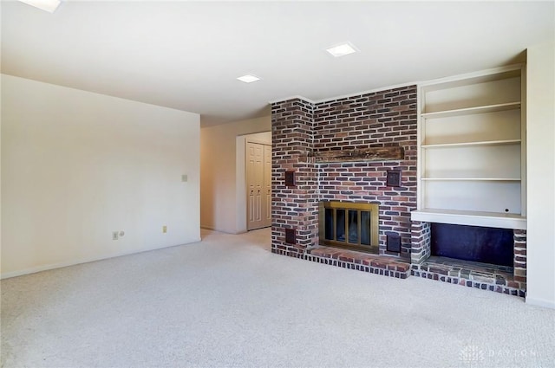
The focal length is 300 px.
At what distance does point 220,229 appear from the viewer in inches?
261

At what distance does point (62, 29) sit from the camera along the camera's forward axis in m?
2.45

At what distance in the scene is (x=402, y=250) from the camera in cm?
394

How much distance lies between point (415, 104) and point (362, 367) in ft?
10.4

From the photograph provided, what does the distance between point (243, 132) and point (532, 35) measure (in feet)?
15.0

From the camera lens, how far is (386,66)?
127 inches

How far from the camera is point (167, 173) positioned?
5.13m

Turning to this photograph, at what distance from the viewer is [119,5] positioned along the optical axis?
2.10m

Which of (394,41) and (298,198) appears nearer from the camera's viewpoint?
(394,41)

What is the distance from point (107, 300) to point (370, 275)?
280 cm

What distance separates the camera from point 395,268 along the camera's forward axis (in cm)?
351

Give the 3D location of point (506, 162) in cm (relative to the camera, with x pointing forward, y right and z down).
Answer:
(347, 261, -25)

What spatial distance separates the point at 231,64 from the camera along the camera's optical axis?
10.3 feet

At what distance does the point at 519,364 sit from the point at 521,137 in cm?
238

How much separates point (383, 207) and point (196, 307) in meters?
2.70

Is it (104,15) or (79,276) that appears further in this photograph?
(79,276)

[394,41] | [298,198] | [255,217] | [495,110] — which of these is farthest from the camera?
[255,217]

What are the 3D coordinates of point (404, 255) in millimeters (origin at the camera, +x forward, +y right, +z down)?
(3918, 1640, 918)

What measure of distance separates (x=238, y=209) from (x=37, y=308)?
13.0 ft

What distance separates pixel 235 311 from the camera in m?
2.60

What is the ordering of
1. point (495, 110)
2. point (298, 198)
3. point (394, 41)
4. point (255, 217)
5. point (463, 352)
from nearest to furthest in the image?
point (463, 352)
point (394, 41)
point (495, 110)
point (298, 198)
point (255, 217)

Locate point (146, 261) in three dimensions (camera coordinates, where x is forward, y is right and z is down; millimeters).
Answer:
(4176, -1808, 1074)

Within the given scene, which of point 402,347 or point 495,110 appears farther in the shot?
point 495,110
